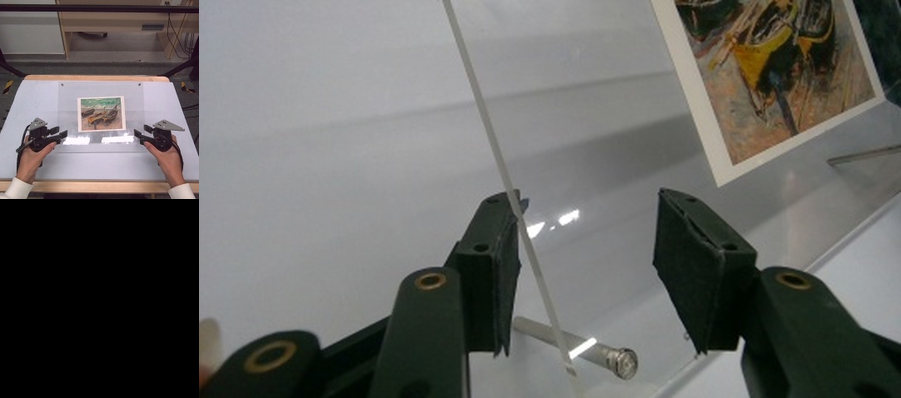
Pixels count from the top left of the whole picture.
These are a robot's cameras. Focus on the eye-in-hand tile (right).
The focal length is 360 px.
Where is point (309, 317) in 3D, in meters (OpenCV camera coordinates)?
(-0.094, 0.046, 0.138)

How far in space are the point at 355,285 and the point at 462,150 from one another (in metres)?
0.096

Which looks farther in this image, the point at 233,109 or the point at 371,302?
the point at 233,109

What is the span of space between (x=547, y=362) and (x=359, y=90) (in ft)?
0.644

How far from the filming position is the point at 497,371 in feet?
0.470

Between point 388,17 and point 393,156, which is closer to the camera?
point 393,156

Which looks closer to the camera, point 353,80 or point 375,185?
point 375,185

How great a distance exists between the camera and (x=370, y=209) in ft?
0.571

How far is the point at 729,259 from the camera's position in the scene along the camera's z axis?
7.2cm

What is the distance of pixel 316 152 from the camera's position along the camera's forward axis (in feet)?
0.615

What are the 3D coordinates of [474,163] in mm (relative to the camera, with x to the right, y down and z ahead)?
(-44, -21, 208)

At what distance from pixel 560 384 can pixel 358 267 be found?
98 millimetres

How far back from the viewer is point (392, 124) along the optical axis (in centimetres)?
21.3

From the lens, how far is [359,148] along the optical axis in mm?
196

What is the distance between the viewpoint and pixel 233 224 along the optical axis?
0.154 metres

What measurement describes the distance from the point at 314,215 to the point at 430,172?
58 mm

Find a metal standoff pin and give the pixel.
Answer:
(589, 351)

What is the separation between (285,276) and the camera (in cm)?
14.6
